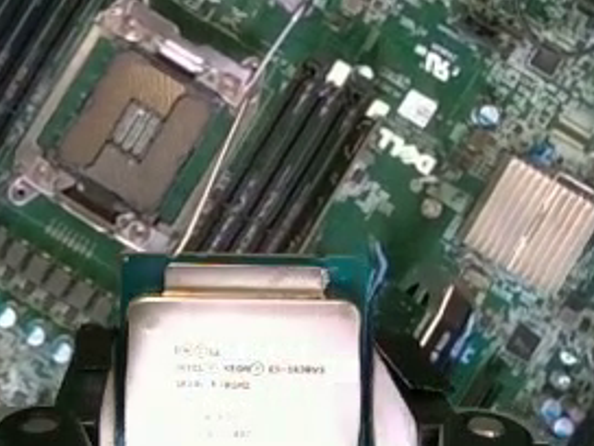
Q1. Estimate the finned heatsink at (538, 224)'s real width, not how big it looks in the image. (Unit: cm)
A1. 4.7 centimetres

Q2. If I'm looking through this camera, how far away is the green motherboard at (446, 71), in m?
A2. 0.360 metres

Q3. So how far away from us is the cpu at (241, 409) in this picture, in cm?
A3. 13.9 centimetres

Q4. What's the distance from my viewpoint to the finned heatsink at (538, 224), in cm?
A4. 34.8 centimetres

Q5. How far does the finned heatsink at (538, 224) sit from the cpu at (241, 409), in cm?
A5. 25.0 centimetres

